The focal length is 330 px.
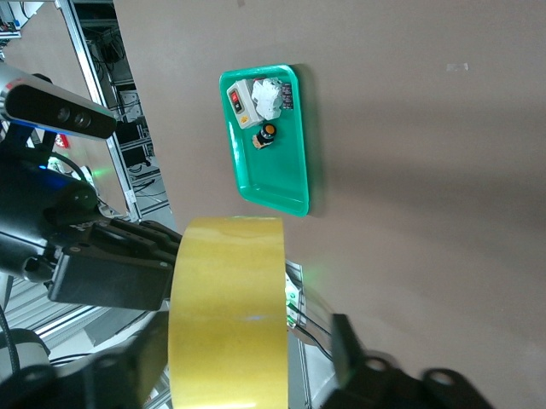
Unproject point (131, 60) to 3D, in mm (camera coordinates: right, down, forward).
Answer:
(-529, -538, 1208)

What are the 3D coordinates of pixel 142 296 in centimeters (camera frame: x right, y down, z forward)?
(-8.3, 5.6, 20.4)

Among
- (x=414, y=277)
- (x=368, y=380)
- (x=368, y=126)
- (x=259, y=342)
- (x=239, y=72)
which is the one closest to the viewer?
(x=368, y=380)

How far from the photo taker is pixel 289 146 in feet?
2.49

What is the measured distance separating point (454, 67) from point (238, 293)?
0.48 m

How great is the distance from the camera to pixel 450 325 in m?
0.62

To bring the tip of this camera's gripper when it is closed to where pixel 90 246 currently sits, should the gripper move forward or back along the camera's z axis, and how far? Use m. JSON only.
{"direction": "forward", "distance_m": 0.029}

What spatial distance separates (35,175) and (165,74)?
0.96 m

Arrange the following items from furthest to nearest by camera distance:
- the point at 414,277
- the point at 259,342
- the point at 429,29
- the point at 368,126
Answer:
the point at 414,277 > the point at 368,126 > the point at 429,29 > the point at 259,342

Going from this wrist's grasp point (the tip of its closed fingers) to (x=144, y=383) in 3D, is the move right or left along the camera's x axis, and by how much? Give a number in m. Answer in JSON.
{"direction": "left", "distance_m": 0.038}

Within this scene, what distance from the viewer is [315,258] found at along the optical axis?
0.84 meters

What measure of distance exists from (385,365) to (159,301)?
150 mm

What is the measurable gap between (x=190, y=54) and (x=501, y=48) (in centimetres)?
76.0

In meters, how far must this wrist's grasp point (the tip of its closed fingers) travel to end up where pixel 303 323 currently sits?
0.89

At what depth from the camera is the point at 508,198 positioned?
46.9 cm

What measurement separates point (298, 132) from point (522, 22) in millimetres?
403

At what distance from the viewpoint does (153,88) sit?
1.16m

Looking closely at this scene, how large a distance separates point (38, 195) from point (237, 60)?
0.68 metres

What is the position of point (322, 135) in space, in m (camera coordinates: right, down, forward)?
(0.096, -0.144, 0.680)

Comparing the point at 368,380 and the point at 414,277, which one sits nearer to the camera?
the point at 368,380

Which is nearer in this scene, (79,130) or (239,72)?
(79,130)

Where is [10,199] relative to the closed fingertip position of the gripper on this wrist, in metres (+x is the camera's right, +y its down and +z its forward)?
(-0.149, -0.063, 0.033)

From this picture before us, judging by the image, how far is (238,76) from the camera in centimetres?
76.4

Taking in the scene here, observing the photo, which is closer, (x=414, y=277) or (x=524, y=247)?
(x=524, y=247)

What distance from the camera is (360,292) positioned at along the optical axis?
0.77 m

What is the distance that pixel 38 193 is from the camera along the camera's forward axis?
202mm

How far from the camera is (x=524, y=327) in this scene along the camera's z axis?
51.8 cm
